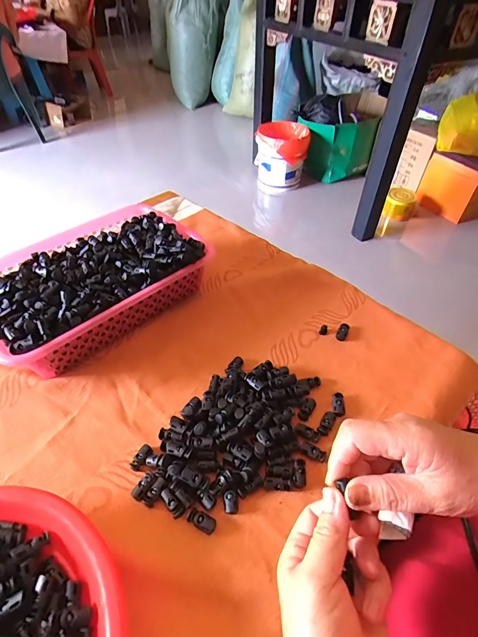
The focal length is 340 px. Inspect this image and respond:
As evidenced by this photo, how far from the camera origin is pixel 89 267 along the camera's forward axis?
18.14 inches

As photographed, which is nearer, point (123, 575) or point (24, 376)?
point (123, 575)

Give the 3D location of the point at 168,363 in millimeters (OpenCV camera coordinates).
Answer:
(-93, 60, 450)

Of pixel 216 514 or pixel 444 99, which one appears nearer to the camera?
pixel 216 514

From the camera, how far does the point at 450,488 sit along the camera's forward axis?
0.223m

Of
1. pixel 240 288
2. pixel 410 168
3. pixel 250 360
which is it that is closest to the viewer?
pixel 250 360

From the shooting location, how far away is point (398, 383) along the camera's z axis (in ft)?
1.424

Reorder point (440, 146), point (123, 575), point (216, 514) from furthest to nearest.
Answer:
1. point (440, 146)
2. point (216, 514)
3. point (123, 575)

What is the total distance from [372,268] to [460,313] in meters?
0.518

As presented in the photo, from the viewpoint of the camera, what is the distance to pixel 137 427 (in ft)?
1.281

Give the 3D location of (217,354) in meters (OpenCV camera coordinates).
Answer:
(-0.029, 0.049, 0.456)

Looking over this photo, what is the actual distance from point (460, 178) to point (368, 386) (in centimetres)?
161.8

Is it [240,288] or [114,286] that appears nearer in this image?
[114,286]

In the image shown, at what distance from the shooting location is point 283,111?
78.55 inches

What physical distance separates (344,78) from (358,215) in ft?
3.061

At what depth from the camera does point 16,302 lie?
41.2 centimetres

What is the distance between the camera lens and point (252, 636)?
0.261 meters

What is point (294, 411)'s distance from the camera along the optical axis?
0.400 m

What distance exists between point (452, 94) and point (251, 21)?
1.266 metres

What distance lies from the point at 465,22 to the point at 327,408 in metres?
1.436

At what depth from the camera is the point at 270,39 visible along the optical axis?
1.478m

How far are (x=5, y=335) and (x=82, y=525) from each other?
0.227 meters

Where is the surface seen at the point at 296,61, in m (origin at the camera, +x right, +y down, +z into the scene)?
(0.278, -1.251, 1.683)
